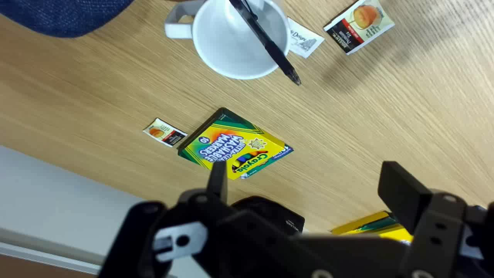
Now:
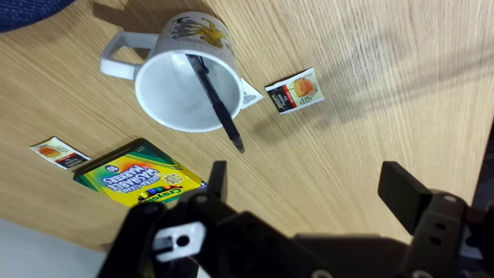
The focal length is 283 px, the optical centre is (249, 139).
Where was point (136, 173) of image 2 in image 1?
[224, 142]
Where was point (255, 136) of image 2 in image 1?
[327, 86]
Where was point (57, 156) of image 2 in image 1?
[162, 135]
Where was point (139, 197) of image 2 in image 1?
[233, 167]
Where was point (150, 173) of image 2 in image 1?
[236, 140]
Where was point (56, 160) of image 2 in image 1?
[163, 139]
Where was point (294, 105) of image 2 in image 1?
[360, 40]
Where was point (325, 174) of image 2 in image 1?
[420, 119]
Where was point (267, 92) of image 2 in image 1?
[327, 33]
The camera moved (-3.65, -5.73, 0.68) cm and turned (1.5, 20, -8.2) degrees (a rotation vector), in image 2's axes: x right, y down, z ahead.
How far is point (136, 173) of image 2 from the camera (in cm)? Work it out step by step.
Match in image 1: (224, 142)
Lens distortion: small
Corrected for the turn = (224, 142) rotated by (-1.5, -20, 8.2) degrees = (116, 139)
Parallax in y = 139 - 173 = -34 px
Pixels from centre = 139 - 139 = 0 px
Depth = (focal length * move down - pixels from centre * move ahead) / parallax = (283 * (-5.73) - 0 * 0.68) / (-34) = (-1621.59 - 0) / (-34) = -1621.59 / (-34) = 47.7 cm
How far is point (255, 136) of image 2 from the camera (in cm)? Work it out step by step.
Match in image 1: (327, 86)
Lens distortion: small
Corrected for the turn = (327, 86) rotated by (-1.5, -20, 8.2) degrees = (232, 100)
Parallax in y = 100 - 136 = -36 px
Pixels from centre = 100 - 139 = -39 px
Depth = (focal length * move down - pixels from centre * move ahead) / parallax = (283 * (-5.73) - (-39) * 0.68) / (-36) = (-1621.59 - (-26.52)) / (-36) = -1595.07 / (-36) = 44.3 cm
